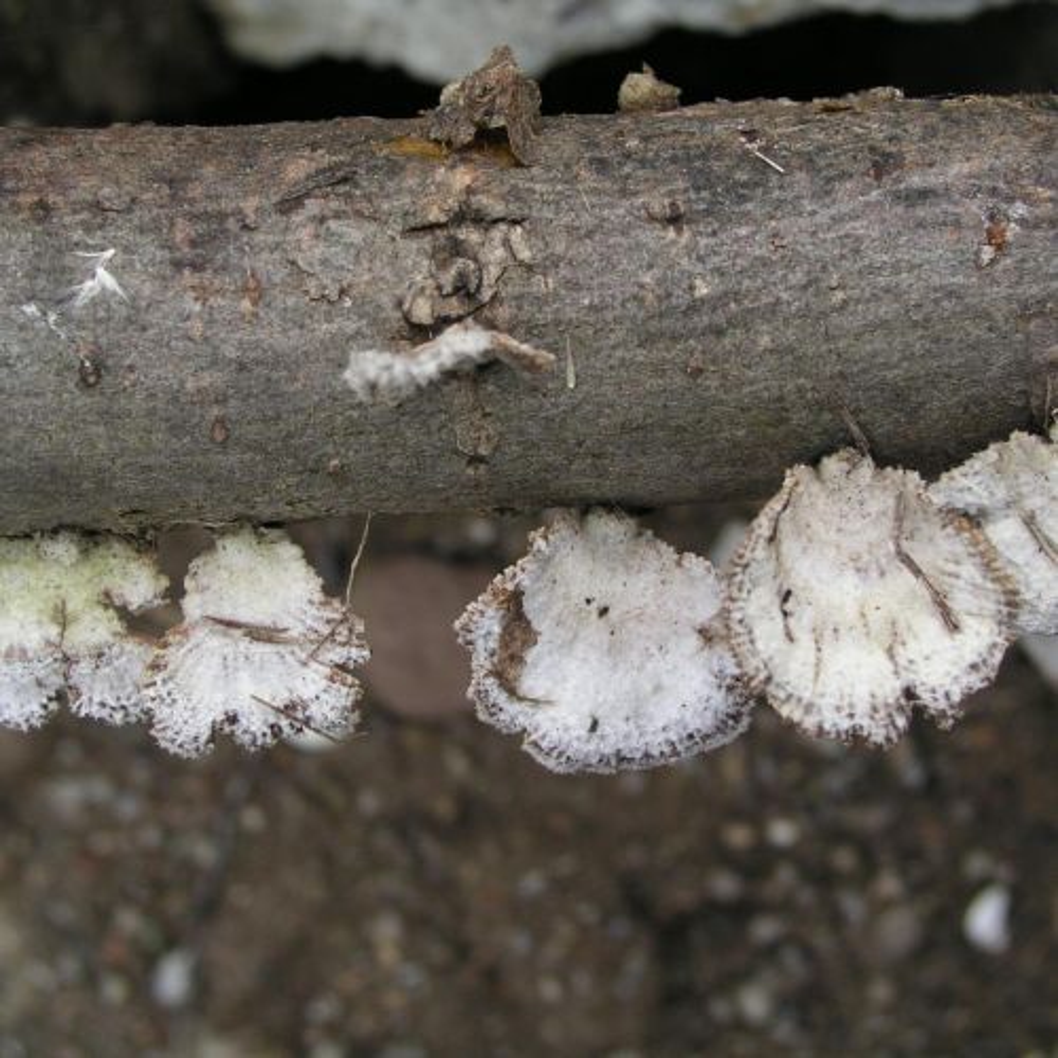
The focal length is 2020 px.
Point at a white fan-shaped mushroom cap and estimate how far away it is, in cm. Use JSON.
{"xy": [604, 650], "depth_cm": 14.7}
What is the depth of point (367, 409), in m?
0.136
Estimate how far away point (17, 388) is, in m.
0.134
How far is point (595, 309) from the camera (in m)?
0.135
